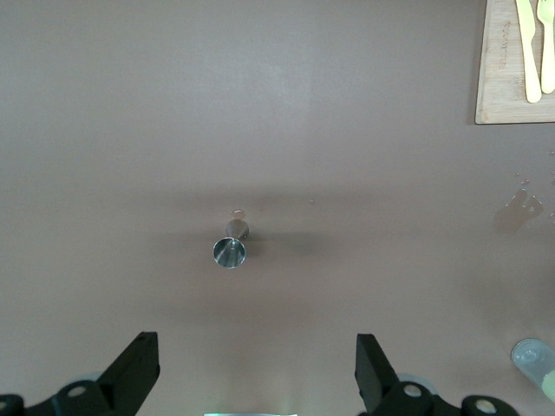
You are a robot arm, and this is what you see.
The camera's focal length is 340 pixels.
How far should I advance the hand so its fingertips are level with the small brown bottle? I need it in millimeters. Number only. Not in frame
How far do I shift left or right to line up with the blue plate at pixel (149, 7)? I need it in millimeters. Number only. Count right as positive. Not found
Find the metal cup. Give the pixel, then the depth in millimeters. (230, 248), 495 millimeters
